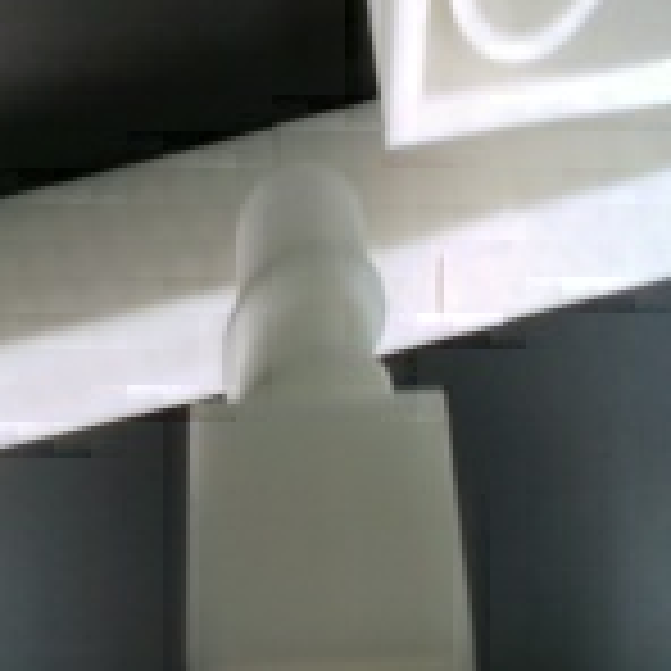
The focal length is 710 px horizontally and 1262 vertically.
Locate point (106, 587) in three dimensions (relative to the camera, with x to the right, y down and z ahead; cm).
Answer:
(-8.3, 5.1, 25.3)

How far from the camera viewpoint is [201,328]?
160 millimetres

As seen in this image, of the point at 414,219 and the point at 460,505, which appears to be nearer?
the point at 414,219

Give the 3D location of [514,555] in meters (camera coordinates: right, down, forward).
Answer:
(0.066, 0.046, 0.271)

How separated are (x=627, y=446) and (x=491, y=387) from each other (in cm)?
5.5

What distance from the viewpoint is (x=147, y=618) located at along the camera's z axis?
0.27m

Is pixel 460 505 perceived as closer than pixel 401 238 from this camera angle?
No

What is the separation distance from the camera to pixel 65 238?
0.550ft

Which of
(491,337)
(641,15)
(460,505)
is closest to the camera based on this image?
(641,15)

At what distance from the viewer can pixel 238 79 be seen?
16.9cm

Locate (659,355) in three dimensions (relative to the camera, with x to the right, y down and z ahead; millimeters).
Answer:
(100, 4, 232)

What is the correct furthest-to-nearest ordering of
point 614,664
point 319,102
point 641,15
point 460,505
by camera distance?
point 614,664 → point 460,505 → point 319,102 → point 641,15

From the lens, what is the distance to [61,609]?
0.26 meters

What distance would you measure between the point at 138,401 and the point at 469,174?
0.08 meters

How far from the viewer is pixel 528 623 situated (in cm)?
29.4

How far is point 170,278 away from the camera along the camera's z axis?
0.16 meters

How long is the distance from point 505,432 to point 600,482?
42 mm

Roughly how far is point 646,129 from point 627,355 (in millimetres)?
79

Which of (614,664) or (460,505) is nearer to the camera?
(460,505)

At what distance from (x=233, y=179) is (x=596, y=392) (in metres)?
0.13

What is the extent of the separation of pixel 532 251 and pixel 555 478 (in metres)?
0.10

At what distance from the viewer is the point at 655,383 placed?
0.24 m

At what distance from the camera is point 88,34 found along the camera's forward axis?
6.27 inches
